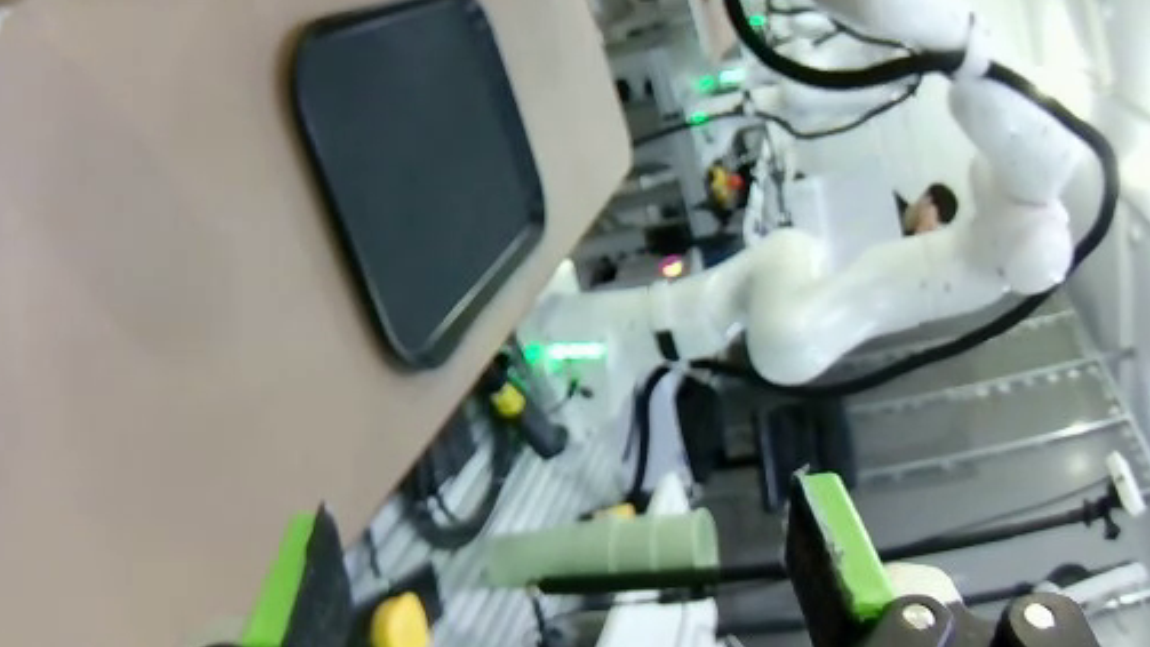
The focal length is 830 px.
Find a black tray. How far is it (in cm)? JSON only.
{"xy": [410, 124], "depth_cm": 64.7}
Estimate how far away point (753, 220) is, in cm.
244.3
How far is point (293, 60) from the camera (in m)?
0.523
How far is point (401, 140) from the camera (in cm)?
62.8
